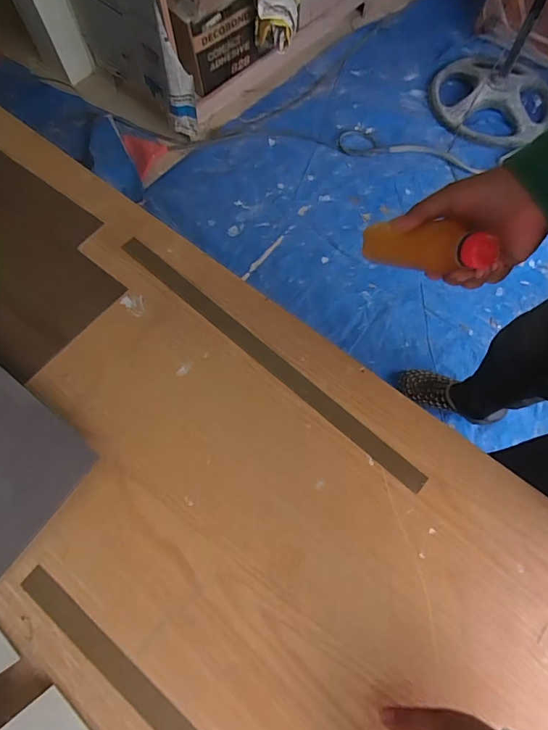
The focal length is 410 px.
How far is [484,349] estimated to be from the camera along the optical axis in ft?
4.080

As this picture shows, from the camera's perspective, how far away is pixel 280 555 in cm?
50.1

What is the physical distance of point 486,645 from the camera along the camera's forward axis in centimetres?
46.4

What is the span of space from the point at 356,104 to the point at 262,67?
1.292 feet

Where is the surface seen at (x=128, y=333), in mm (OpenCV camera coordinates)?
(-216, -46, 611)

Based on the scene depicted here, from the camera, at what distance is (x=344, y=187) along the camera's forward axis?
1488mm

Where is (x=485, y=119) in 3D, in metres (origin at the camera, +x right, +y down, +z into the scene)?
(0.795, -0.921, 1.544)

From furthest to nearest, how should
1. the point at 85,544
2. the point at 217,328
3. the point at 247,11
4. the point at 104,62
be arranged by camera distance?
the point at 104,62 > the point at 247,11 > the point at 217,328 > the point at 85,544

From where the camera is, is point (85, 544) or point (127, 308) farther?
point (127, 308)

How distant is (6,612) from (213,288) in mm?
487

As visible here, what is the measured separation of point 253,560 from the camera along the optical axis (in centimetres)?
49.9

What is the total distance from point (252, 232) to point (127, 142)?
2.015 feet

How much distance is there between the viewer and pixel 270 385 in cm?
58.4

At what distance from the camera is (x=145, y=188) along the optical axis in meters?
1.562

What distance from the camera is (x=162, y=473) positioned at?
1.741 feet

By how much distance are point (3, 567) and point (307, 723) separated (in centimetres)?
38.9

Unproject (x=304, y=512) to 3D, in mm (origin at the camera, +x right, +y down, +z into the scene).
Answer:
(39, 186, 519)

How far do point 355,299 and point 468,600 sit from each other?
0.978 meters

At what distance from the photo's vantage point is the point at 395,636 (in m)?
0.466

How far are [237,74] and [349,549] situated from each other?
171.2cm

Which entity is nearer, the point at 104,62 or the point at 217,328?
the point at 217,328

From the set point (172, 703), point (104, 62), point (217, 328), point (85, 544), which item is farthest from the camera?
point (104, 62)

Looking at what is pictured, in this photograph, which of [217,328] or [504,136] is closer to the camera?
[217,328]
